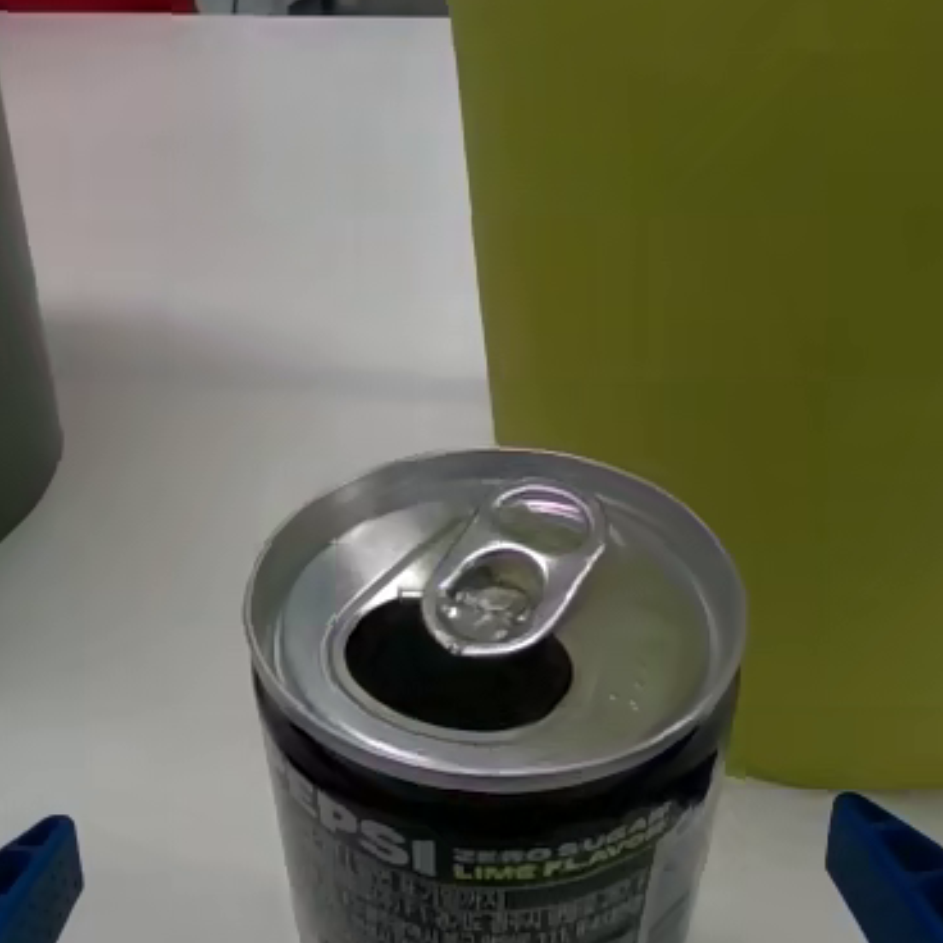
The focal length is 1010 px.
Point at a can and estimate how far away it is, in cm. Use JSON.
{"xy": [495, 752], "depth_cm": 9.1}
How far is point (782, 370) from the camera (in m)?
0.152
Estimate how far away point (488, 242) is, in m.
0.188
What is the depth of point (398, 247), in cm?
45.0
